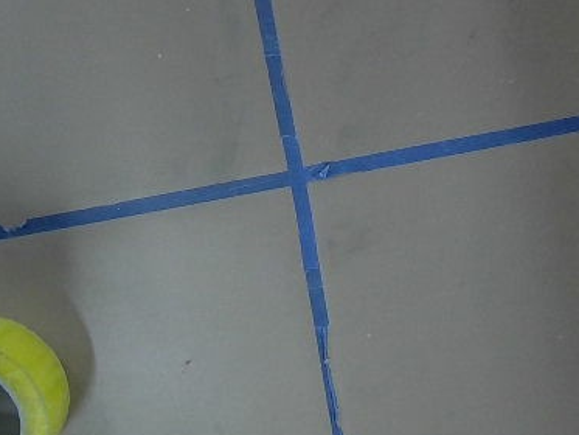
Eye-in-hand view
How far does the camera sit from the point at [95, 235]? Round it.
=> 46 cm
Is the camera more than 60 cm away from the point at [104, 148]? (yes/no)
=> no
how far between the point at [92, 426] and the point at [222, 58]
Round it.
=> 26 cm
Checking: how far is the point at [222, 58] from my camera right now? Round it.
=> 45 cm
